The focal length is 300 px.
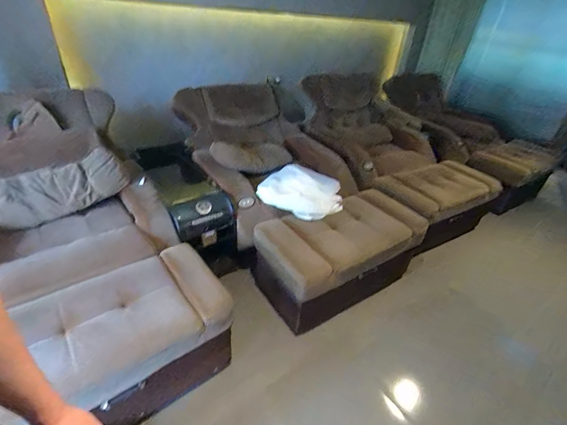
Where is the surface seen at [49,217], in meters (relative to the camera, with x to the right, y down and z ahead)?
(-1.088, 0.025, 1.412)

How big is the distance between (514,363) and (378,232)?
3.202ft

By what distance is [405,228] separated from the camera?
1.662 meters

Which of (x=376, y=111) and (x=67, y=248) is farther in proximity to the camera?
(x=376, y=111)

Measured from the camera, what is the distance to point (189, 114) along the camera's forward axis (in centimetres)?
213.4

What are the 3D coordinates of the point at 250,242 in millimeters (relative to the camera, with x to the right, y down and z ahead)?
(-181, 165, 1666)

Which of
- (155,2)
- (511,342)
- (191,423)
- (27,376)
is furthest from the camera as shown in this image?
(155,2)

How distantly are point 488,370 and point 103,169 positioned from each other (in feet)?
7.358

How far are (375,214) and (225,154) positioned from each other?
96.2cm

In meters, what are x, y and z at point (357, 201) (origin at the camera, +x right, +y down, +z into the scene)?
(0.436, -0.064, 1.789)

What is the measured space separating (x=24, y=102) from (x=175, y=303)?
1373 mm

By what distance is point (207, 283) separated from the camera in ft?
4.057

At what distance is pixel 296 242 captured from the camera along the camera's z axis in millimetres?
1524

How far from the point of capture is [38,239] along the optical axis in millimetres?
1353

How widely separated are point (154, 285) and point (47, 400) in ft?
2.723

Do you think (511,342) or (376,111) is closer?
(511,342)

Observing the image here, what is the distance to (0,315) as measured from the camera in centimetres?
37.0

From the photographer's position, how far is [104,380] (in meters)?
0.931

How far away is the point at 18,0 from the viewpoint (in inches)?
64.35

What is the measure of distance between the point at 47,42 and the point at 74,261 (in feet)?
4.383

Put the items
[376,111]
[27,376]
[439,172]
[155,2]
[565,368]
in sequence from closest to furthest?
1. [27,376]
2. [565,368]
3. [155,2]
4. [439,172]
5. [376,111]

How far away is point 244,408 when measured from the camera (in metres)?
1.455

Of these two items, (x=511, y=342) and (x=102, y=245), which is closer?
(x=102, y=245)
